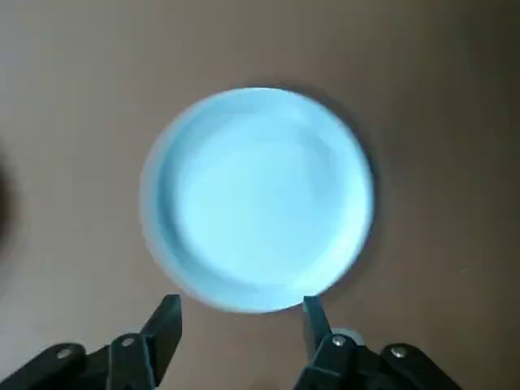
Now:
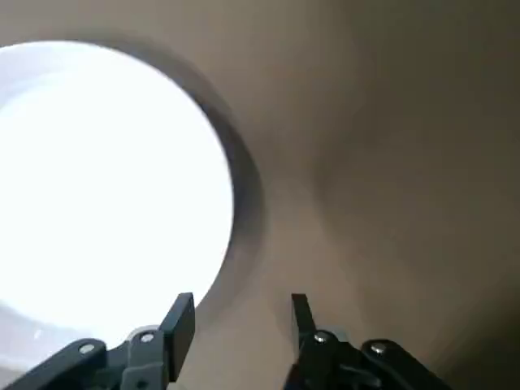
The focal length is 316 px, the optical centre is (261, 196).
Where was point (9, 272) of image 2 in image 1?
out of view
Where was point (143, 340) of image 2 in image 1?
on the gripper
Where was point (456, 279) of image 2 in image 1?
[201, 318]
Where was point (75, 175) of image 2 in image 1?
out of view
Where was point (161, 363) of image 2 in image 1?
on the gripper
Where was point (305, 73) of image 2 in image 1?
[79, 130]
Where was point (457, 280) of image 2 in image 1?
[202, 319]
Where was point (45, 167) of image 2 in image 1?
out of view
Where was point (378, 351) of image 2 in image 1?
on the gripper
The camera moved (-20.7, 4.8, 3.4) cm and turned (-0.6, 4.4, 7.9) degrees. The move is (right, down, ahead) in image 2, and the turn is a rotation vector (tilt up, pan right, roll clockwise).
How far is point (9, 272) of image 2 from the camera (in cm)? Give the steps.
Same point in image 1: out of view, so can't triangulate
Depth by eye ≈ 18.8 cm
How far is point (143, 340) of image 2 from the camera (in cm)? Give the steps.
Same point in image 1: it moves with the camera, so can't triangulate
Depth by eye ≈ 10.4 cm
